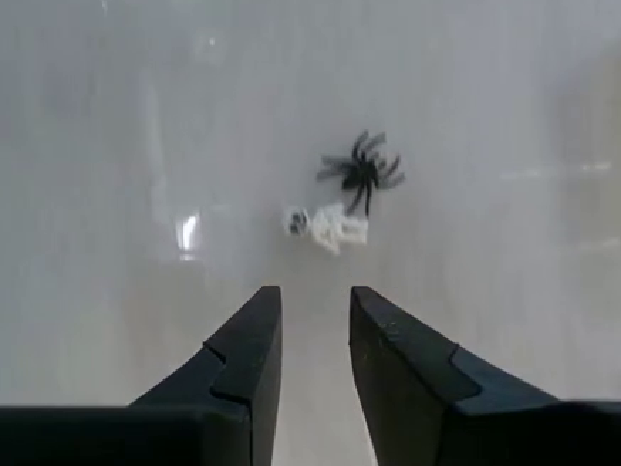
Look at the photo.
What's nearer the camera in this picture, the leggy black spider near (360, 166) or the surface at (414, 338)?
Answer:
surface at (414, 338)
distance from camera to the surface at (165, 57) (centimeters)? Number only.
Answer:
18.9
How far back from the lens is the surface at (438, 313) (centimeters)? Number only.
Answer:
19.8
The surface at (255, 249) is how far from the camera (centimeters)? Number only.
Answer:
19.1
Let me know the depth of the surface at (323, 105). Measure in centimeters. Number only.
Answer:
19.5
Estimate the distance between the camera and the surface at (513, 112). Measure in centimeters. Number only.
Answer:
20.4
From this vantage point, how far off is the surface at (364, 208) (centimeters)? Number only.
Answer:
19.5
